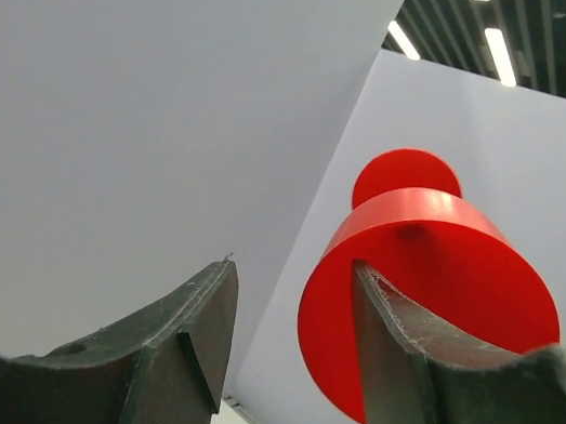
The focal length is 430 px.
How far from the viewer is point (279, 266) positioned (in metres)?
1.066

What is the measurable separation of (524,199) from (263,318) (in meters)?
0.669

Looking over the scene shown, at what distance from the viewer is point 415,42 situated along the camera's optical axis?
3588 mm

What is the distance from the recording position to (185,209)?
2.551 ft

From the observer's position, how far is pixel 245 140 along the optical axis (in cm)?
81.3

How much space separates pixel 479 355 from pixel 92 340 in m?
0.066

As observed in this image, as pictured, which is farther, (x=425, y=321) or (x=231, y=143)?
(x=231, y=143)

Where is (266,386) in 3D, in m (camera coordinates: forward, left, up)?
(1.049, 0.040, -0.435)

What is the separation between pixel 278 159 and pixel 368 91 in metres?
0.304

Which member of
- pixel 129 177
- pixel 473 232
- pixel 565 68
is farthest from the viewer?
pixel 565 68

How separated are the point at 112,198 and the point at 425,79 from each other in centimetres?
70.9

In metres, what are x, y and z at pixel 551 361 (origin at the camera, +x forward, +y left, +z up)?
(0.032, -0.021, -0.012)

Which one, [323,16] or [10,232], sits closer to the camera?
[10,232]

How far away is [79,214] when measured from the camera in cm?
64.1

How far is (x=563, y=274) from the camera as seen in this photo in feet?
2.441

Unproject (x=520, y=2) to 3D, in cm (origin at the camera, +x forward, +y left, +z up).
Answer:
(243.2, -141.0, 124.7)

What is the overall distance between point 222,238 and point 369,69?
537mm

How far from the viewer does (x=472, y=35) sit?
10.028ft

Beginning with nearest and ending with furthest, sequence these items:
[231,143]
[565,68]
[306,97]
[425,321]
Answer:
[425,321] → [231,143] → [306,97] → [565,68]

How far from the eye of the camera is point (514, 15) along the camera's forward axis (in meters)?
2.609

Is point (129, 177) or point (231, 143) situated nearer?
point (129, 177)

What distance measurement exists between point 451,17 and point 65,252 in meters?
3.123

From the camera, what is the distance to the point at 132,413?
0.063m
